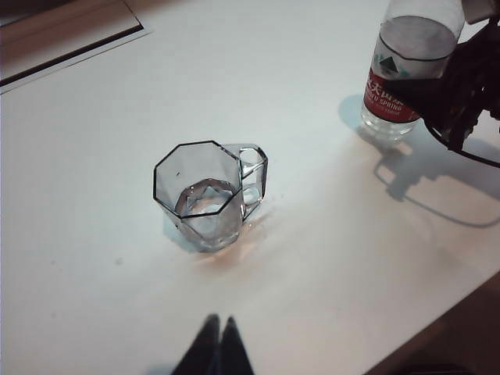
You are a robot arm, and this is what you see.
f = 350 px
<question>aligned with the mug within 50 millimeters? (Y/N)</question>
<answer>N.</answer>
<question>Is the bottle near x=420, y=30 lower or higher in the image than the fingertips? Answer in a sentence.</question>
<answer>In the image, the bottle near x=420, y=30 appears higher than the fingertips.</answer>
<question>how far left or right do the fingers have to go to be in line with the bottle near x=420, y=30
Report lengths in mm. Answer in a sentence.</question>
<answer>The sideways correction needed to align the end effector with the bottle is 150 millimeters right.</answer>
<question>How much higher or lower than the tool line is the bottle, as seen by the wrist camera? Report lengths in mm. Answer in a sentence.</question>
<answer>In the gripper's frame, the bottle sits relative to its pointing line, up or down, at 49 millimeters up.</answer>
